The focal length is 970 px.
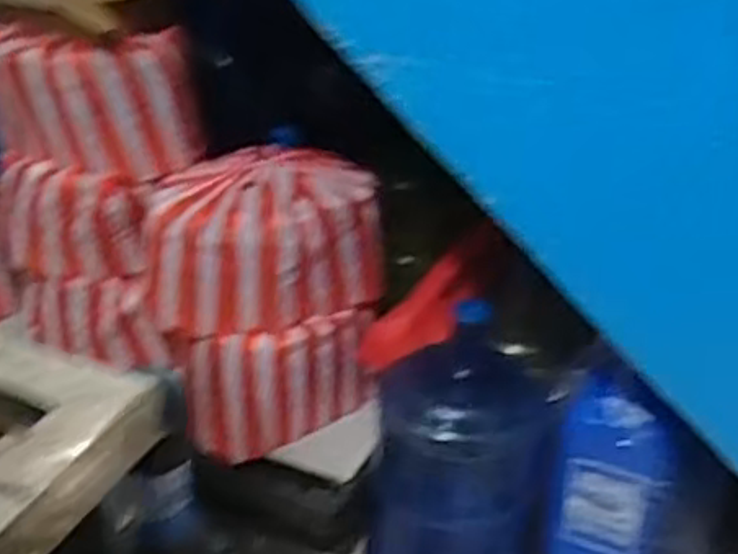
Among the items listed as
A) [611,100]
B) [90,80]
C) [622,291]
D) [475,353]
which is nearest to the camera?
[611,100]

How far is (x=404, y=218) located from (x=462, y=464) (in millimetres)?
564

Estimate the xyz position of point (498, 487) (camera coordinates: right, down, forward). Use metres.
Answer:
(0.184, 0.298, 1.382)

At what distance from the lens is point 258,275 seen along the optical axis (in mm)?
1497

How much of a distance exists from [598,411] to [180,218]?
2.322 feet

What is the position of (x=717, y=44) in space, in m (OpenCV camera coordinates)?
(0.362, -0.241, 0.994)

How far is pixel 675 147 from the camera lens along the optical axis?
1.10 metres

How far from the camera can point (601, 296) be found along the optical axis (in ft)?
3.98

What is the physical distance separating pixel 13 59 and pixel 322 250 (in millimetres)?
568

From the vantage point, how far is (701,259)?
3.771ft

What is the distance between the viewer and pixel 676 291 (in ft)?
3.87

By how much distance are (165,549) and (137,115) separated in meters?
1.22

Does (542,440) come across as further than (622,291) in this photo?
Yes

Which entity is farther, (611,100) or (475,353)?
(475,353)

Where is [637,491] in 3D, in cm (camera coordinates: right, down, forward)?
(38.9, 30.9, 140.9)

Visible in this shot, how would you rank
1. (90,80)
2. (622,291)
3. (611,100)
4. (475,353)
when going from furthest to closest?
(90,80)
(475,353)
(622,291)
(611,100)

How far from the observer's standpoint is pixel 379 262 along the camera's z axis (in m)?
1.59

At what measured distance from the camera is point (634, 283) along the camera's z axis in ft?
3.91

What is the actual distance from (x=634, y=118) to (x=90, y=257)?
0.98 meters

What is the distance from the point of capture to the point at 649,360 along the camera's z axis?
1.24 metres

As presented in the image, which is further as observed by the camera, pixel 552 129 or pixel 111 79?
pixel 111 79

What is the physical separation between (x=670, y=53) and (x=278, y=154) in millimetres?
715

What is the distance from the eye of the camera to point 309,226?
147.4cm
